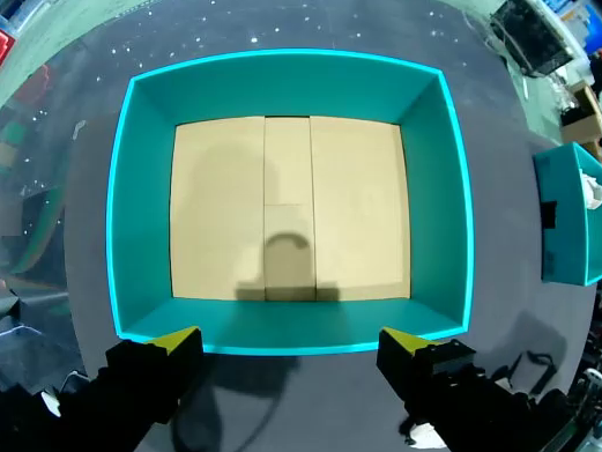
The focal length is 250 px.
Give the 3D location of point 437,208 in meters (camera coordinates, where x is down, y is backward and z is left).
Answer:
(-0.024, -0.265, -0.165)

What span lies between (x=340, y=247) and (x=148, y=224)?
259mm

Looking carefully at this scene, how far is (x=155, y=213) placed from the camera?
0.288m

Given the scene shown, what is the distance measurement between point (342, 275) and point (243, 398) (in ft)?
0.851

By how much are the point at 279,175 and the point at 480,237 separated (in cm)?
35.6

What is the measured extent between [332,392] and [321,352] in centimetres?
20.5

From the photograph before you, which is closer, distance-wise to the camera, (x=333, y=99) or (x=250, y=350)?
(x=250, y=350)

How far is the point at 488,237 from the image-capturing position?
13.70 inches

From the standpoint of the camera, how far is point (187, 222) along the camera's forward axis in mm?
329

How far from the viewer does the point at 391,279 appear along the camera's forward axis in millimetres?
334

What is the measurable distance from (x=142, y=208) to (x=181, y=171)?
0.097 m

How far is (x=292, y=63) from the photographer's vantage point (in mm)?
225

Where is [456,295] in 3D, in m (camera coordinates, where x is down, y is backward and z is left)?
(0.072, -0.218, -0.169)

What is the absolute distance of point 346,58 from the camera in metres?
0.216

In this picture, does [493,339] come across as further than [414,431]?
Yes

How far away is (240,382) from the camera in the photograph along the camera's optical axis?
32.1 centimetres

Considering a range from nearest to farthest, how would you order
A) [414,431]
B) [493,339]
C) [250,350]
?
1. [250,350]
2. [414,431]
3. [493,339]

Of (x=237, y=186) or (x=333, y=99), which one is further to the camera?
(x=237, y=186)

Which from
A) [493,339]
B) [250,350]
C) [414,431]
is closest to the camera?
[250,350]

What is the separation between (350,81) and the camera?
25.6 centimetres

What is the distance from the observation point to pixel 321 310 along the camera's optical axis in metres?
0.289

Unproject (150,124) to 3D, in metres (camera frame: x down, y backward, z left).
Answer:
(-0.138, -0.259, 0.197)

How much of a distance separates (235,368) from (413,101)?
0.468 m
